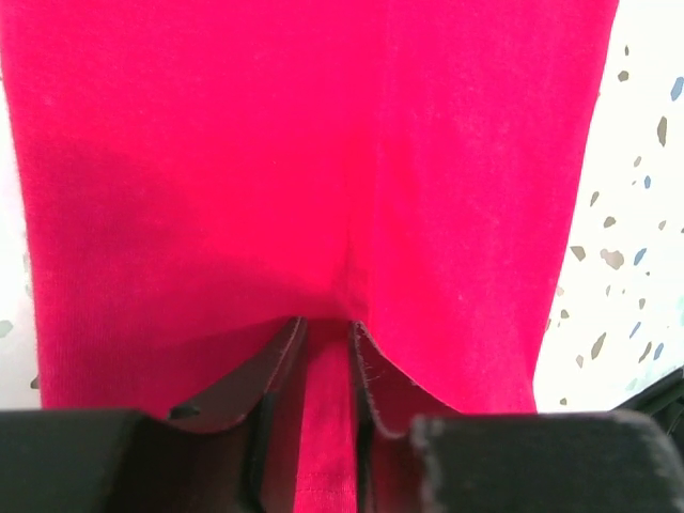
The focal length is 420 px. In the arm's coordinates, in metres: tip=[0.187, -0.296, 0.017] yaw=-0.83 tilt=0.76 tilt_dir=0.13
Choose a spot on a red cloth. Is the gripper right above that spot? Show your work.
Red cloth: pixel (241, 166)
Spot straight below the gripper: (321, 325)
Offset right in the image ≈ -0.027 m
Offset up in the image ≈ 0.056 m
Image right, in the arm's axes = (cos(yaw), sin(yaw)) = (cos(-0.83), sin(-0.83)) = (0.675, -0.738)
Image up, in the arm's axes = (-sin(yaw), cos(yaw)) = (0.738, 0.675)
Move = offset right · image right + offset up · image up = -0.027 · (0.675, -0.738) + 0.056 · (0.738, 0.675) = (0.023, 0.058) m
Target = tip + move = (0.187, -0.296) + (0.023, 0.058) = (0.210, -0.238) m
Length of the move = √(0.023² + 0.058²) = 0.062 m
Lined up (within 0.02 m)? 0.062 ≥ 0.02, so no
